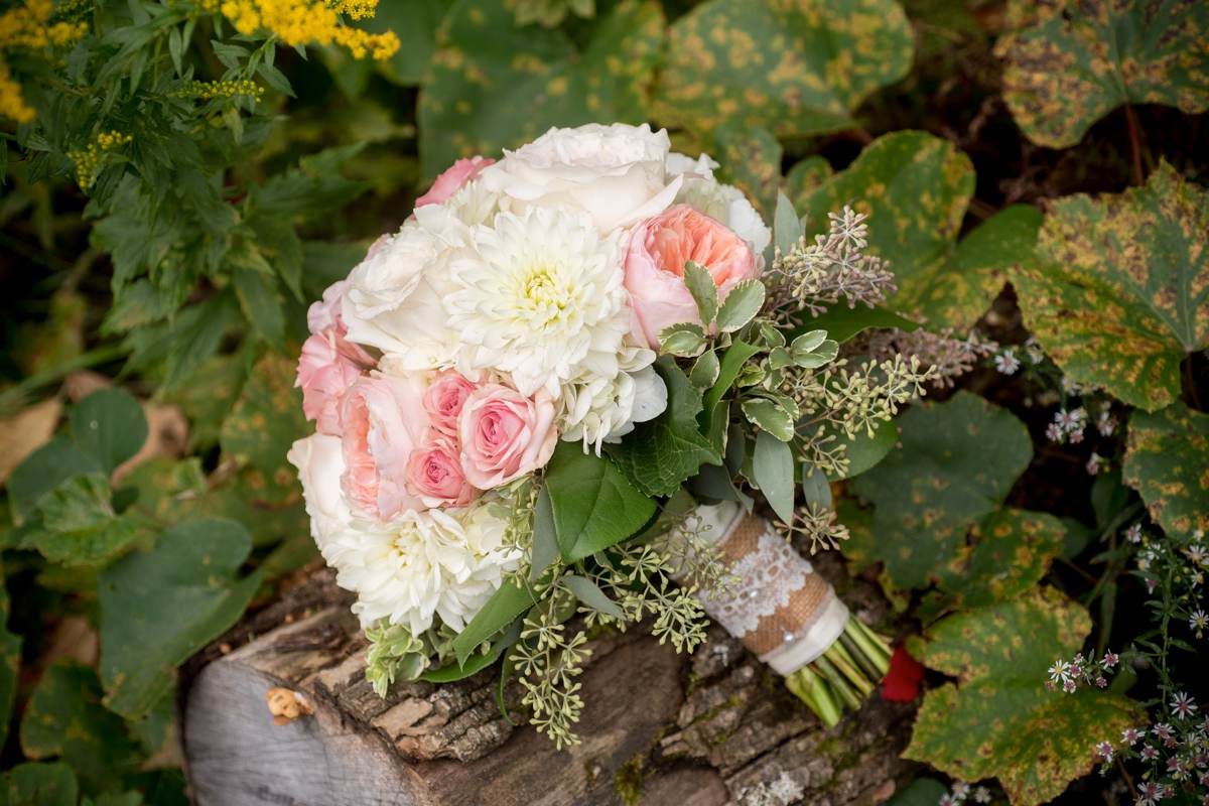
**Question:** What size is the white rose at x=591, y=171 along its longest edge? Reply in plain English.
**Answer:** I'd say 8.9 centimetres.

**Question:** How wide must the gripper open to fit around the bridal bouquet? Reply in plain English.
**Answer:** Around 27.5 centimetres across.

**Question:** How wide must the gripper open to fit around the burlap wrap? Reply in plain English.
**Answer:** Around 5.3 centimetres, I'd say.

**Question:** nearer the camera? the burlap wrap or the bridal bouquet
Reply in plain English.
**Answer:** Should be the bridal bouquet.

